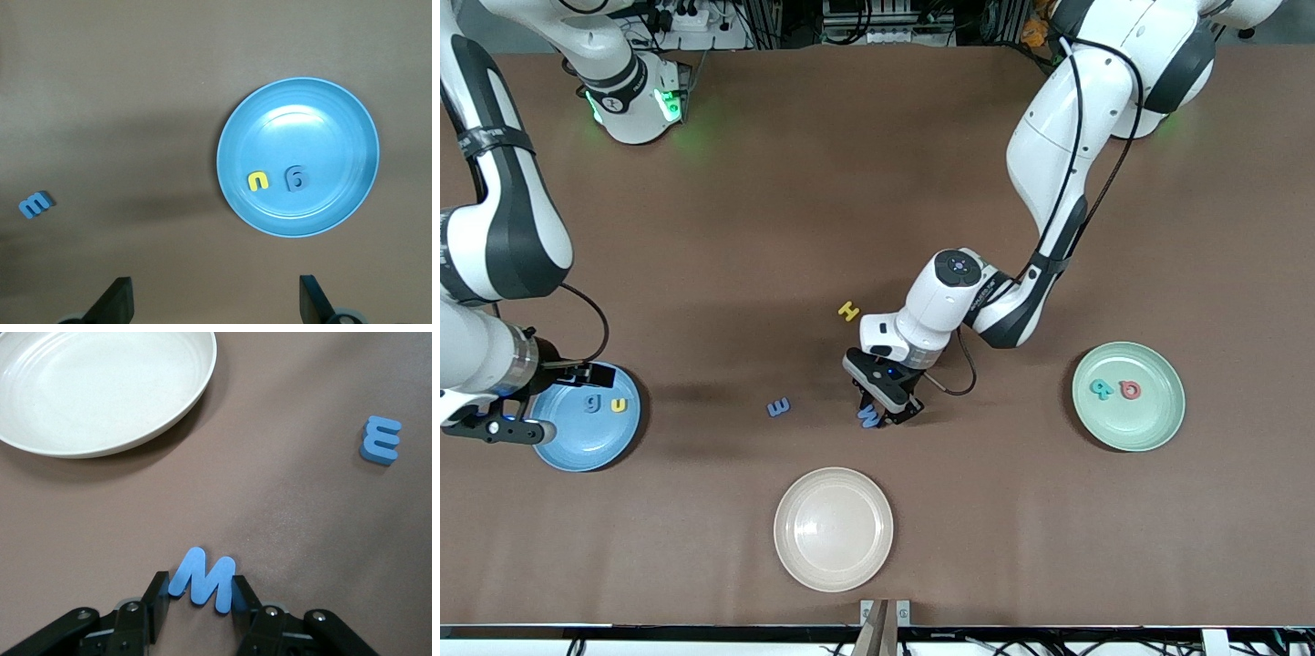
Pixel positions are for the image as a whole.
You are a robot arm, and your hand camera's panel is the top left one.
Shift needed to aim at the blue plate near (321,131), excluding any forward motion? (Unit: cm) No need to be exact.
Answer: Right by 12 cm, then up by 9 cm.
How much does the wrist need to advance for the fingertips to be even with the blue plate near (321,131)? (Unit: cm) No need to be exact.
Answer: Approximately 20 cm.
